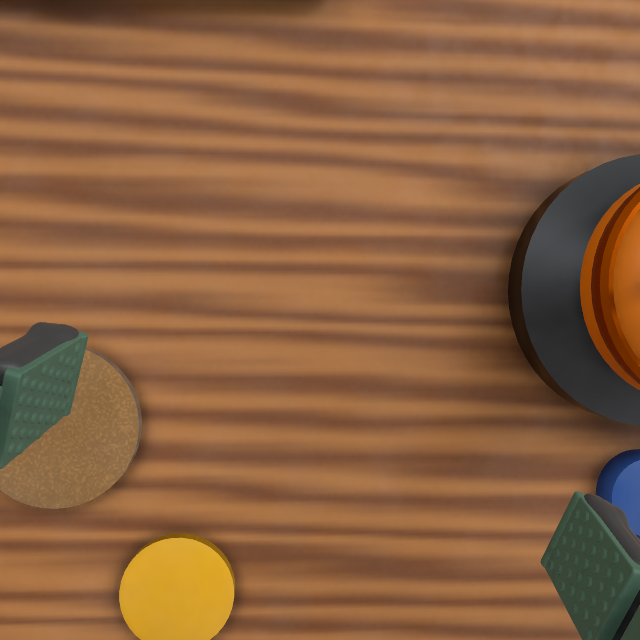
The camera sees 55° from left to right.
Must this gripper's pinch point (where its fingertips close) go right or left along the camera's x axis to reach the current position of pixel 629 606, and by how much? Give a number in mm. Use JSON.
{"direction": "right", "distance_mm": 70}

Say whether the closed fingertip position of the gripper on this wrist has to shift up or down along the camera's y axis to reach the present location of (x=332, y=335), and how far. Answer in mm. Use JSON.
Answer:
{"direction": "up", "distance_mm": 26}

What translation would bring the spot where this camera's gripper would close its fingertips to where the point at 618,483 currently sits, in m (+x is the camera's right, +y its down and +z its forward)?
(0.189, 0.068, 0.218)

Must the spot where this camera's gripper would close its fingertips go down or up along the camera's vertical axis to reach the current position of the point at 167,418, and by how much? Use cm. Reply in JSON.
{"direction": "down", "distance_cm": 2.6}

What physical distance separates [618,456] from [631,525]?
0.04 metres

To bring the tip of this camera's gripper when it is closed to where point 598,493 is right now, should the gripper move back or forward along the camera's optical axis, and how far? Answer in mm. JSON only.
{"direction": "forward", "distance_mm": 229}

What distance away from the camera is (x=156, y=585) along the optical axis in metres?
0.37

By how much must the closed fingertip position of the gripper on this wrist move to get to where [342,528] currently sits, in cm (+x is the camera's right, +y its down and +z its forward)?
(1.4, 9.7, 22.1)

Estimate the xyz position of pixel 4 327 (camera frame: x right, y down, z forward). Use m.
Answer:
(-0.195, 0.005, 0.376)

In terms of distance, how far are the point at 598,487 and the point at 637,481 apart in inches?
0.93

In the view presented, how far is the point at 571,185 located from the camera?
37.5cm

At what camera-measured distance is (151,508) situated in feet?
1.25

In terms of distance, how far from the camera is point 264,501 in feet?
1.27

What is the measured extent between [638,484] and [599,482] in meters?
0.02

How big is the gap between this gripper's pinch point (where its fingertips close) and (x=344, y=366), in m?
0.22

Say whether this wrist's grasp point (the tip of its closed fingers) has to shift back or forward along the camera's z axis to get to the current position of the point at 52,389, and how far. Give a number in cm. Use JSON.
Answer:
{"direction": "back", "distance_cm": 1.8}

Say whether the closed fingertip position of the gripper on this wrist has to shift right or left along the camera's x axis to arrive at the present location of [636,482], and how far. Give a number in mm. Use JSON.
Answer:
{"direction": "right", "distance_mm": 200}

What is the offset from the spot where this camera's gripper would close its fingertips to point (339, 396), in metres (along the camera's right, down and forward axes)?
(0.012, 0.013, 0.221)

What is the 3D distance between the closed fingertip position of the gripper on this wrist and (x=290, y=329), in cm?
22.2

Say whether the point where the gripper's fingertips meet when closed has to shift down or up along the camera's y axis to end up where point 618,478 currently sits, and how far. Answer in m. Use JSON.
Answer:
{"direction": "down", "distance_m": 0.064}
